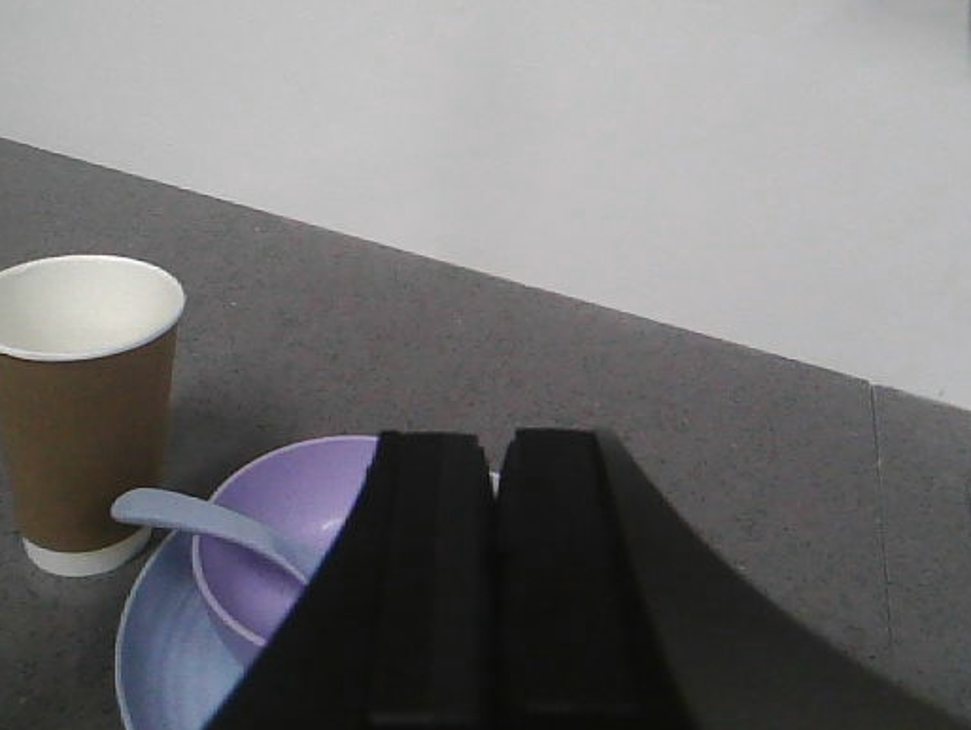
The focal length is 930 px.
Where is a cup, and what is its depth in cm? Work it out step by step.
Location: (72, 331)
Edges: (60, 257), (139, 551)
Size in the image = sqrt((139 - 60)**2 + (551 - 257)**2) = 304 px
Physical size ~ 14.6 cm
Depth = focal length * physical size / size in the image = 930 * 14.6 / 304 = 44.7 cm
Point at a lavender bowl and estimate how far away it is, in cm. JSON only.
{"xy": [303, 486], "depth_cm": 45.0}
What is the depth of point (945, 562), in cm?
52.5
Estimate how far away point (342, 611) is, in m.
0.079
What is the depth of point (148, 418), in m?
0.423
